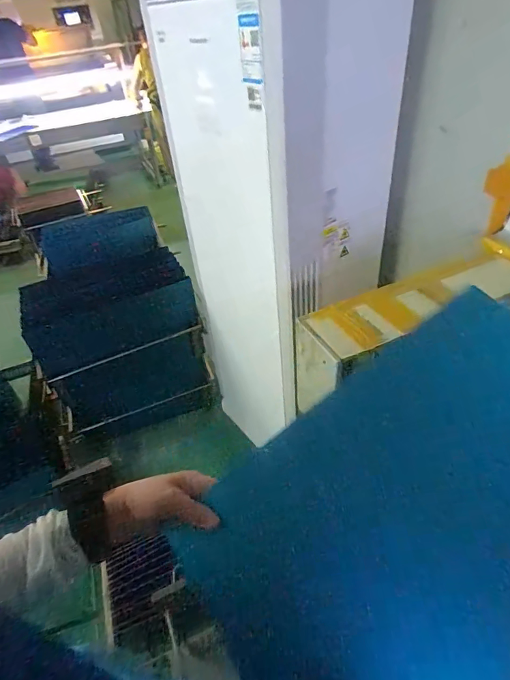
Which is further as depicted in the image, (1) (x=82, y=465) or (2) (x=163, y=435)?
(2) (x=163, y=435)

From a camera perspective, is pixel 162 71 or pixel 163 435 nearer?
pixel 162 71

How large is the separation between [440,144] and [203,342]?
1164mm

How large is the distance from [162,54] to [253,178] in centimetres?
43.1

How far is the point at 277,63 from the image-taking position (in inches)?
32.04

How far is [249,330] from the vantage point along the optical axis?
1.86m

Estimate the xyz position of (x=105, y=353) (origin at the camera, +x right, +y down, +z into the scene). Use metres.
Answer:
(-0.584, 0.052, 1.579)

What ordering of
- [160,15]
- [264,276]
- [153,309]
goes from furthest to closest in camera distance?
1. [264,276]
2. [153,309]
3. [160,15]

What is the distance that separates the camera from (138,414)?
1.81 metres

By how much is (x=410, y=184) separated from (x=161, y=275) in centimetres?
93.8

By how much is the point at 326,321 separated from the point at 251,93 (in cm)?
50.6

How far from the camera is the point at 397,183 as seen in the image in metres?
1.17

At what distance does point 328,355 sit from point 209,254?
3.669ft

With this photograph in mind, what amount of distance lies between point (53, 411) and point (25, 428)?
0.12 metres

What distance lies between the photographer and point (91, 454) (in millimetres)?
1792

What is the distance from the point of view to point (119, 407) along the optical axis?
1722 mm

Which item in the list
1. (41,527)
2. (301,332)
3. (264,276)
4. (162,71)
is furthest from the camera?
(264,276)

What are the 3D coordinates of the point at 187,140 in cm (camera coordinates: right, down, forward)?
(-20.0, -59.7, 120.7)

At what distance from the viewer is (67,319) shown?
1508 mm

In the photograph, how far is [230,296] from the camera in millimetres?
1802

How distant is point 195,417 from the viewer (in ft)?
6.22

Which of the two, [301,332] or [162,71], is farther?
[162,71]

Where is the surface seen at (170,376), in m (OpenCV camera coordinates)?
(-0.377, 0.162, 1.800)
